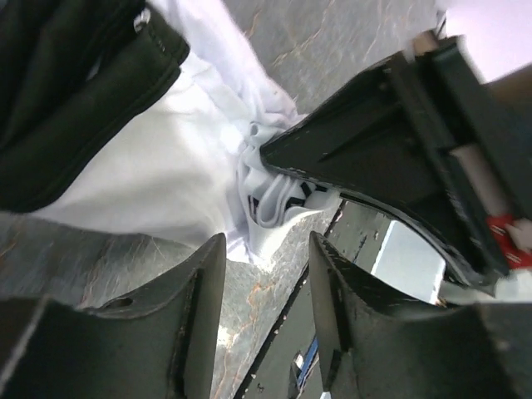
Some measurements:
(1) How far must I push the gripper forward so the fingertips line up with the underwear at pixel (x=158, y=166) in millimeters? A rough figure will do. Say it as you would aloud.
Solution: fourteen millimetres
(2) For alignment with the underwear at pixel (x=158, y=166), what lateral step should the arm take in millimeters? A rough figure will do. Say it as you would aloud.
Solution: left by forty-four millimetres
